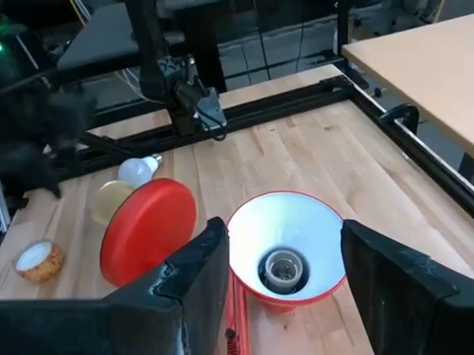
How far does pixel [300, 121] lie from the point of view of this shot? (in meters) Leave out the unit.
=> 0.675
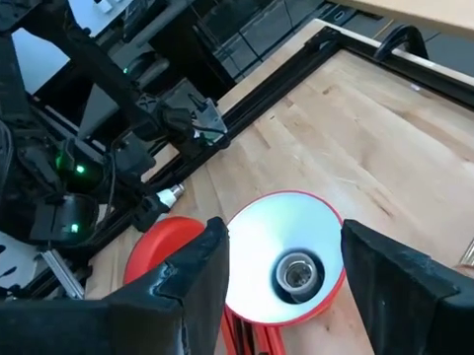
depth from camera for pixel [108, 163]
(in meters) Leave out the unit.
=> 0.517
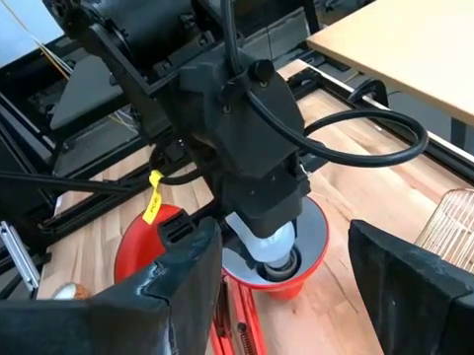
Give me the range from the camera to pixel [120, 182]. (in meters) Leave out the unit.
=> 0.749
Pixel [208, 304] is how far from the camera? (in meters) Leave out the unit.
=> 0.085
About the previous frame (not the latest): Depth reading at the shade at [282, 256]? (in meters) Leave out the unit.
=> 0.334
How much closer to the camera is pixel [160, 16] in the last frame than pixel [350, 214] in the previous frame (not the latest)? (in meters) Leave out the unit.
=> 0.183
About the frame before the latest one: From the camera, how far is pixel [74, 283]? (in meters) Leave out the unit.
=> 0.688
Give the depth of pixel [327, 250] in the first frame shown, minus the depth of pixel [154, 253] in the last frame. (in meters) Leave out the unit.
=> -0.086
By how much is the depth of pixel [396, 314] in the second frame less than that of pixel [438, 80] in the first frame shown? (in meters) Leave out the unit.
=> 0.658
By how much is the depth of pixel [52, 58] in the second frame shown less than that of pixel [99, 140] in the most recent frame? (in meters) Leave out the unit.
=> 0.460
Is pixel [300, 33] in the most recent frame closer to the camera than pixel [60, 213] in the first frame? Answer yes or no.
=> no
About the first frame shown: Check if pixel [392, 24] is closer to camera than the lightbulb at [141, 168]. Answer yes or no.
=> no
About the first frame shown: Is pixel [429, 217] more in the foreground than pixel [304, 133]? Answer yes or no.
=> yes
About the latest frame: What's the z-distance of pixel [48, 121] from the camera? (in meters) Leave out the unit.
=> 3.152
